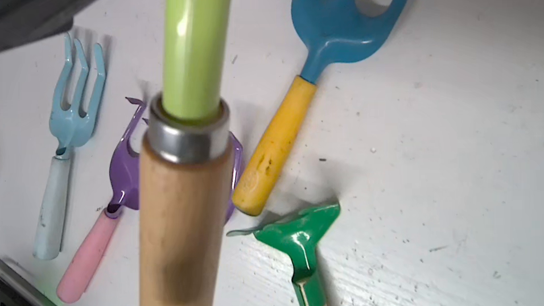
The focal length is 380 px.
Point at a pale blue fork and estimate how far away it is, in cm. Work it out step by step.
Location: (70, 124)
Edge pixels: (46, 259), (85, 54)
Span in the image = √((85 − 46)² + (259 − 54)²) = 209 px
True span ≈ 20.2 cm
Depth = focal length × true span / span in the image = 380 × 20.2 / 209 = 36.7 cm
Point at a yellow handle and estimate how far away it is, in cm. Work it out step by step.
Location: (275, 145)
Edge pixels: (242, 211), (307, 81)
Span in the image = √((307 − 242)² + (211 − 81)²) = 145 px
True span ≈ 9.8 cm
Depth = focal length × true span / span in the image = 380 × 9.8 / 145 = 25.7 cm
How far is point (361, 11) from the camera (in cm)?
26.5
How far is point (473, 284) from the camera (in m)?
0.230
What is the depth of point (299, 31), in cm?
27.2
